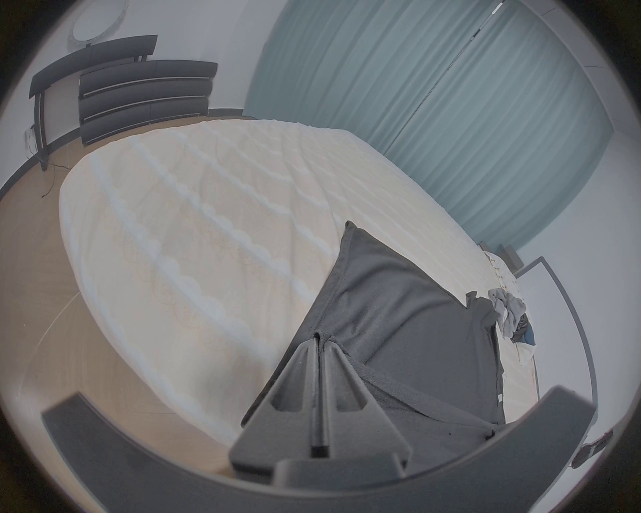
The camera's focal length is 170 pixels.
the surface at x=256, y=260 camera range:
179 millimetres
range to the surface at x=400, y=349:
193 millimetres
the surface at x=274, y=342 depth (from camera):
141 millimetres
